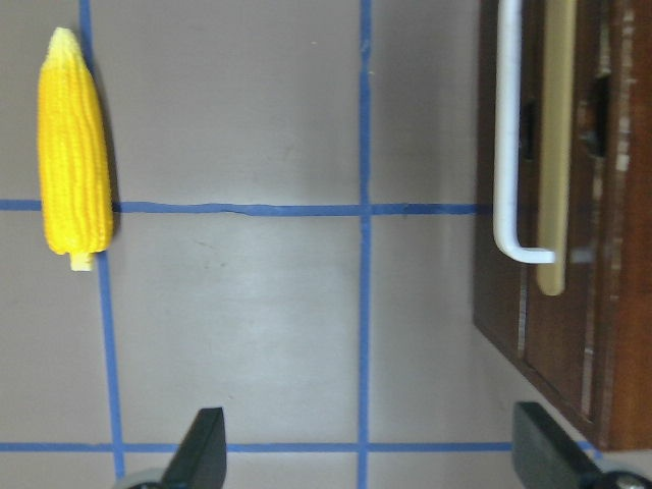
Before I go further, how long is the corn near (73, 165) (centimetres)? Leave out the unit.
18.9
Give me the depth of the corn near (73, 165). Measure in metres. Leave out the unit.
0.357
